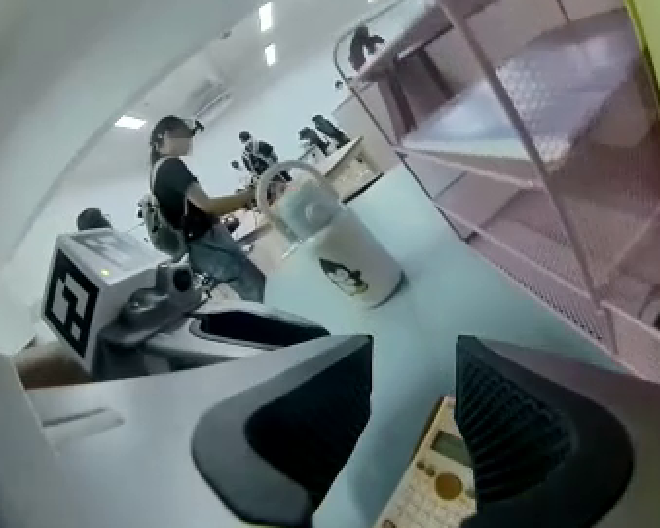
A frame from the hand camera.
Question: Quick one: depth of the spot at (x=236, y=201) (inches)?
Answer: The camera is 67.4 in from the spot at (x=236, y=201).

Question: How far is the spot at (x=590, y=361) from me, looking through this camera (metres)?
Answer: Somewhere near 0.160 m.

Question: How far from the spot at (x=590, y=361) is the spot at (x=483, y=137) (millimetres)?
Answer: Best guess: 180 mm.

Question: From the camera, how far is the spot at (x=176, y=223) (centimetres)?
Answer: Somewhere near 150.7 cm.

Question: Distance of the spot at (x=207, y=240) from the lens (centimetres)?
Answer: Somewhere near 158.5 cm.

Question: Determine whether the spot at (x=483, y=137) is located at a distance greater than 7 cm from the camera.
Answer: yes

